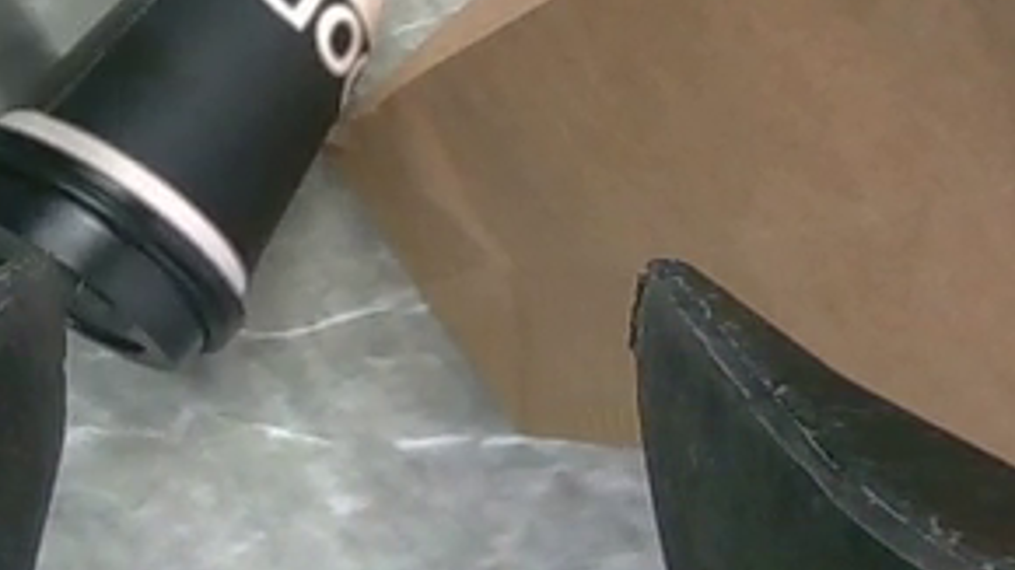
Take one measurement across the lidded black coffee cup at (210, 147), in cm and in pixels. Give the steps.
Physical size ≈ 7.2 cm
Edges: (92, 29), (282, 219)
Size in pixels = √((282 - 92)² + (219 - 29)²) = 269 px
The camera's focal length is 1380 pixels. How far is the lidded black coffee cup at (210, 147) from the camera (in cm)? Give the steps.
Distance from the camera = focal length × physical size / size in pixels = 1380 × 7.2 / 269 = 36.9 cm
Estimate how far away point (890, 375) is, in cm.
25.1
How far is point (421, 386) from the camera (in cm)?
44.6
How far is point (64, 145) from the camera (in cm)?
34.1
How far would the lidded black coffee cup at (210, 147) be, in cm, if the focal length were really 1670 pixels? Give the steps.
Distance from the camera = focal length × physical size / size in pixels = 1670 × 7.2 / 269 = 44.7 cm
